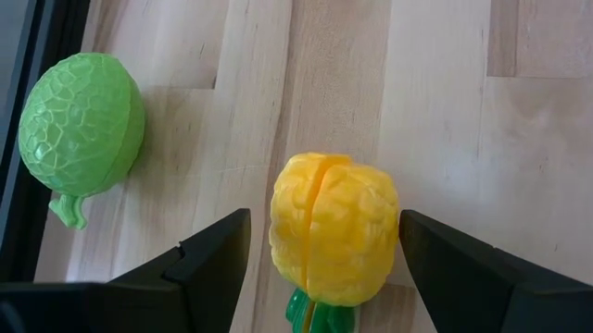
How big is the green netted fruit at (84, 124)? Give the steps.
True span ≈ 6.2 cm
Endpoints: (39, 180), (127, 71)
Span in pixels = √((127 − 39)² + (180 − 71)²) = 140 px
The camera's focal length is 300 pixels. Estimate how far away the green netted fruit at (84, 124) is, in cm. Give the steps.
Depth = focal length × true span / span in pixels = 300 × 6.2 / 140 = 13.3 cm
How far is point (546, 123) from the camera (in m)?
0.126
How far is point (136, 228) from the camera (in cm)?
16.3
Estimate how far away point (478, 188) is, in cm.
12.9
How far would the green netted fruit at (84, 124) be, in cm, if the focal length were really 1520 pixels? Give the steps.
Depth = focal length × true span / span in pixels = 1520 × 6.2 / 140 = 67.3 cm
